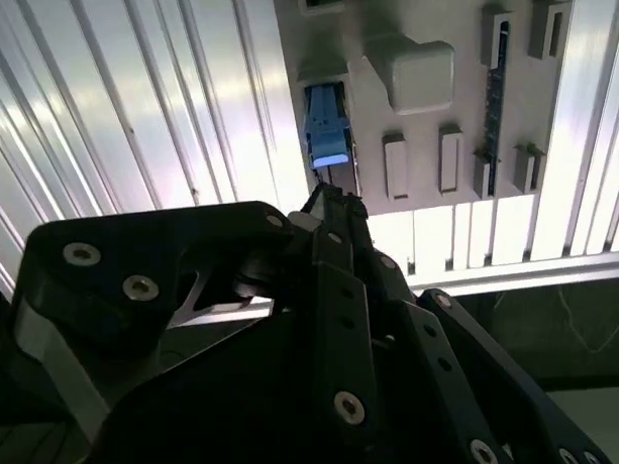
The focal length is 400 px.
1. Can you see whether point (76,189) or point (528,67) is farther from the camera?
point (76,189)
2. Estimate the camera's range to point (105,339). Give it in millimetres.
68 mm
3. Depth to point (383,353), please. Give it in millimetres.
91 mm
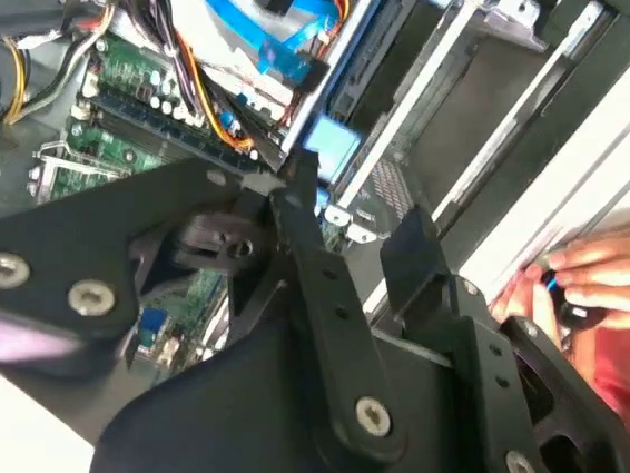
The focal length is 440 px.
4. Can you see whether point (214,470) or point (475,180) is farther from the camera?
point (475,180)
5. Estimate the camera's range to point (190,197). Give it in millimetres.
95 mm
6. Depth to point (628,32), please. Give it in millimetres.
163 mm
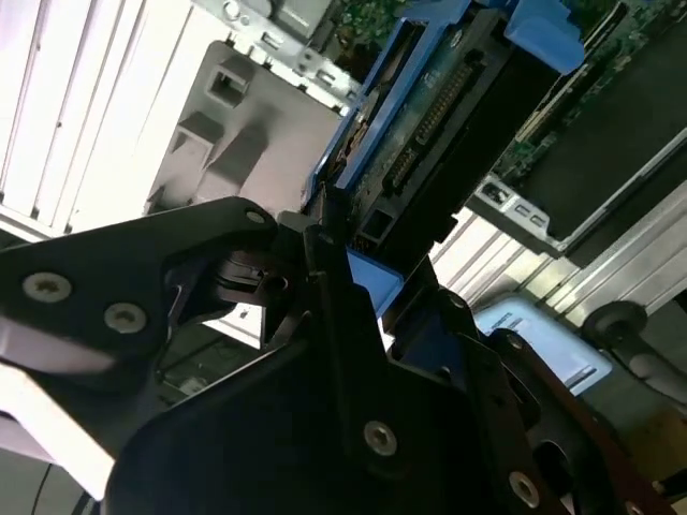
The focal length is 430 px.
7. Can you see whether point (99,303) or point (187,77) is farther from the camera?
point (187,77)
8. Estimate the camera's range to point (291,457). Give it in millimetres.
62 mm
9. Depth to point (265,230), please. Give it in millimetres.
108 mm
